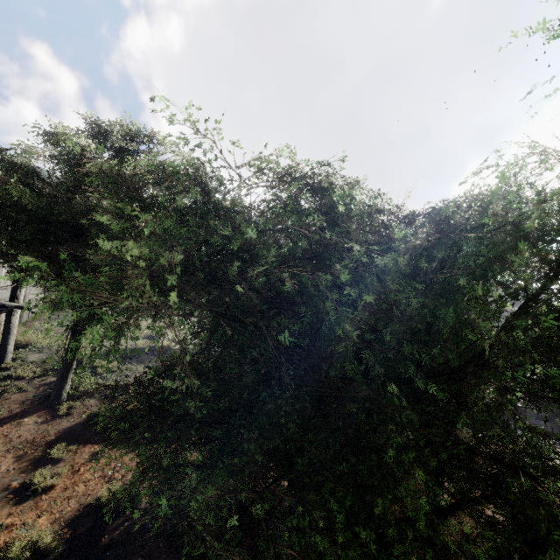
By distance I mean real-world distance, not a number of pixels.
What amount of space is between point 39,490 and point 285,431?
735cm

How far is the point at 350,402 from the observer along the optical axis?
82.4 inches

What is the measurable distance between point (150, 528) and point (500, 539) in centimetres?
625

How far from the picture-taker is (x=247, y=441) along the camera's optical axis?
7.91ft

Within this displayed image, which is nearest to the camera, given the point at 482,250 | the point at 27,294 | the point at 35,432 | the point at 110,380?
the point at 482,250

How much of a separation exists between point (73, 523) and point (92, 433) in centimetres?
283

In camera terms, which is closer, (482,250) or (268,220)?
(482,250)

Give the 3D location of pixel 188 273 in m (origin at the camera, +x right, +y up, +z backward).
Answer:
(-0.59, 0.04, -1.80)

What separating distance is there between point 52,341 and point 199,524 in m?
15.7

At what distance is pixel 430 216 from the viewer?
195 inches

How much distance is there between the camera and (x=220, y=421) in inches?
131

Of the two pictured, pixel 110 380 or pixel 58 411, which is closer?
pixel 58 411

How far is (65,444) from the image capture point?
7.64 metres

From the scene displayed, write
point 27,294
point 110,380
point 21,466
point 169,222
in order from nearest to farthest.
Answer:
point 169,222, point 21,466, point 110,380, point 27,294

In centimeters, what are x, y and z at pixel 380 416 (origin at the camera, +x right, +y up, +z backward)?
(74, -100, -206)

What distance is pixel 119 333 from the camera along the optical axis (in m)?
1.61

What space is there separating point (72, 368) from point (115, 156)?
7127mm

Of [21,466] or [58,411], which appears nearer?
[21,466]

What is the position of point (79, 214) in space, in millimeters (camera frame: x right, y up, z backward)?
(-4813, 1562, -6711)

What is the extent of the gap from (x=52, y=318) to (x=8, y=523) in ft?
50.8

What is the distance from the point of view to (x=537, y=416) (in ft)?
82.0

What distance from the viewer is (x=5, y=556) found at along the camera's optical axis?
5.17 metres

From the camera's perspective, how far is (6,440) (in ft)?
25.2
